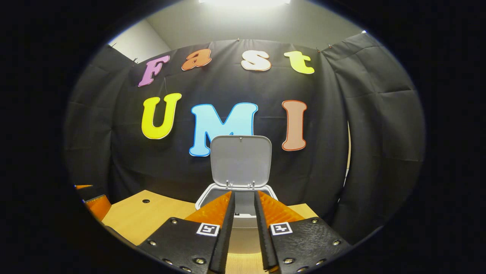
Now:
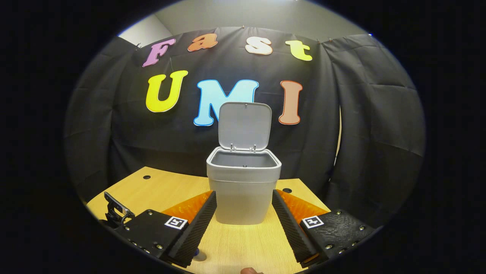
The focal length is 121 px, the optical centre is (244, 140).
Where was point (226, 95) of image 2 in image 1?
[222, 122]
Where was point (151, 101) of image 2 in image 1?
[147, 126]
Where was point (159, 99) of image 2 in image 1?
[154, 124]
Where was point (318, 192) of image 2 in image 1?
[325, 215]
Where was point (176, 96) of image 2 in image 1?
[171, 122]
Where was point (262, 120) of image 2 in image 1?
[259, 154]
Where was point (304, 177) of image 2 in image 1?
[311, 201]
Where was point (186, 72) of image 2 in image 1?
[179, 95]
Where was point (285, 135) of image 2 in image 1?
[290, 161]
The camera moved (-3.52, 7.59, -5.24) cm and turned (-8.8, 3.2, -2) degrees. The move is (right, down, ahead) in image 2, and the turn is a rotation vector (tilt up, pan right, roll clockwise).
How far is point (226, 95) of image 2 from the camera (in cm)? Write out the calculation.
In image 1: (222, 122)
Lens distortion: too large to triangulate
Estimated depth ≈ 59.5 cm
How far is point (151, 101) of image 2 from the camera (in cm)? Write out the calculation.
In image 1: (147, 126)
Lens distortion: too large to triangulate
Estimated depth ≈ 55.0 cm
